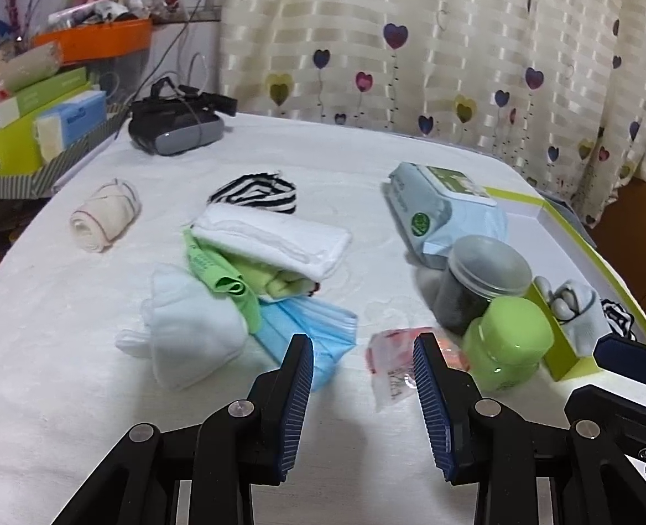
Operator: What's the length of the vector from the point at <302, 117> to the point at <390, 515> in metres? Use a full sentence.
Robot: Measured point to point, the point at <302, 117> and the point at <390, 515> are 0.746 metres apart.
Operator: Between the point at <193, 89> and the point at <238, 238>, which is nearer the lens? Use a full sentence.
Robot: Of the point at <238, 238> and the point at <193, 89>, the one in front from the camera's view is the point at <238, 238>.
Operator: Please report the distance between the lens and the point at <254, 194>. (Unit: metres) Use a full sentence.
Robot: The distance from the camera to the point at <254, 194> comes out to 0.311 metres.
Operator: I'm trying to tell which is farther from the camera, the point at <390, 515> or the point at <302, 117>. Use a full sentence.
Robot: Given the point at <390, 515> and the point at <302, 117>, the farther one from the lens is the point at <302, 117>.
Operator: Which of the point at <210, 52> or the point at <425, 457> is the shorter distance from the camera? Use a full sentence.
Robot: Between the point at <210, 52> and the point at <425, 457>, the lens is nearest to the point at <425, 457>.
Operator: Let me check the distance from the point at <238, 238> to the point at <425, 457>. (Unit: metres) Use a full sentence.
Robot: The direct distance between the point at <238, 238> and the point at <425, 457> works out to 0.171 metres.
